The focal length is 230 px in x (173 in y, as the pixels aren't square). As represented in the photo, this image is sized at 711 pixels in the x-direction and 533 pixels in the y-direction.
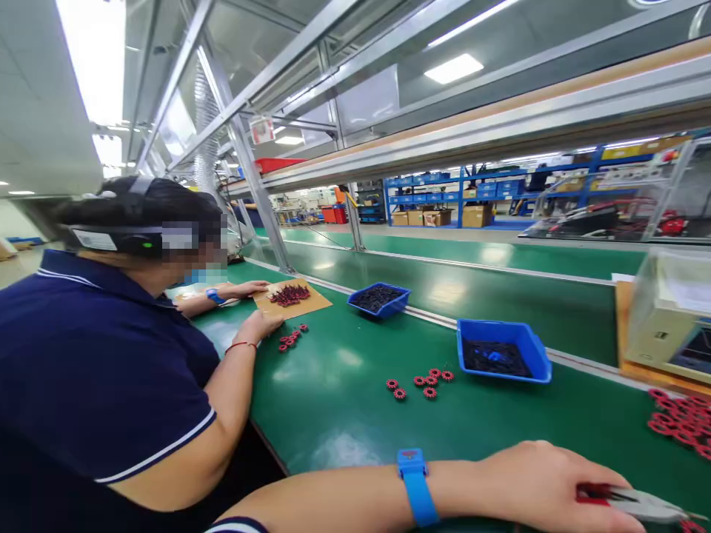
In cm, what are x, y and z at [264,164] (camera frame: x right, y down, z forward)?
(-31.0, -46.8, 83.7)

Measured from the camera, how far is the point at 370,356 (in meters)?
0.435

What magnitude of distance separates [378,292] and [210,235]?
406 mm

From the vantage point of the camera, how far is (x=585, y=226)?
1594mm

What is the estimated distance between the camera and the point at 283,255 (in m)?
1.003

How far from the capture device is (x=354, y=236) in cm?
127.0

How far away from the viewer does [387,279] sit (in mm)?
1423

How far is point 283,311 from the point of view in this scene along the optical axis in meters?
0.678

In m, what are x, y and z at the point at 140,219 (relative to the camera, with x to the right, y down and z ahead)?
(-0.273, -0.079, 0.316)

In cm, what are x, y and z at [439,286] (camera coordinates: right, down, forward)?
(54.5, 17.5, 147.1)

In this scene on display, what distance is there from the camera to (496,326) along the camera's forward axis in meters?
0.405

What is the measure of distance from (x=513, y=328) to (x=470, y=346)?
0.092 metres

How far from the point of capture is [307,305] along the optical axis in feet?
2.298

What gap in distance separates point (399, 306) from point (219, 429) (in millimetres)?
448

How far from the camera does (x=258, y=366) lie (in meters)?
0.468
